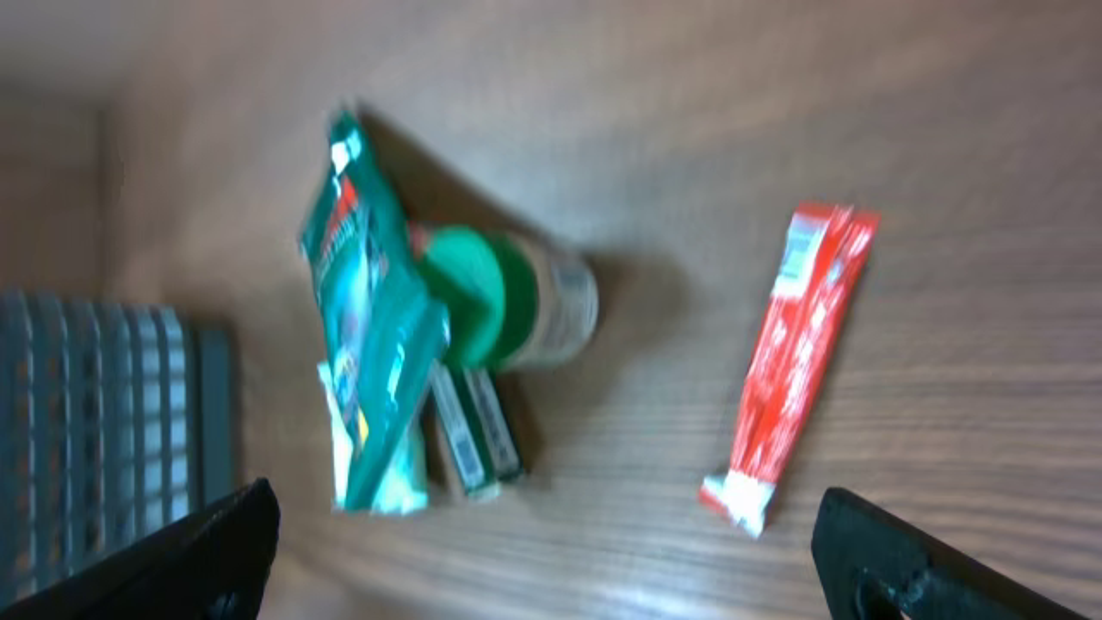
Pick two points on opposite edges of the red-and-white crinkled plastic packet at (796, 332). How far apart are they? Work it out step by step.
Actual size ≈ 14.5 cm
Edges: (734, 520), (839, 207)
Apparent size = √((839 − 734)² + (520 − 207)²) = 330 px
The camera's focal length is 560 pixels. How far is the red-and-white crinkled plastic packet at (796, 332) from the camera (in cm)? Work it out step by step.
Depth = focal length × actual size / apparent size = 560 × 14.5 / 330 = 24.6 cm
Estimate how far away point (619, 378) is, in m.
0.304
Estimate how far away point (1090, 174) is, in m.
0.195
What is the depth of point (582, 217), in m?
0.320
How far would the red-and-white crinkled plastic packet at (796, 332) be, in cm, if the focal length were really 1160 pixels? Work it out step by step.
Depth = focal length × actual size / apparent size = 1160 × 14.5 / 330 = 51.0 cm
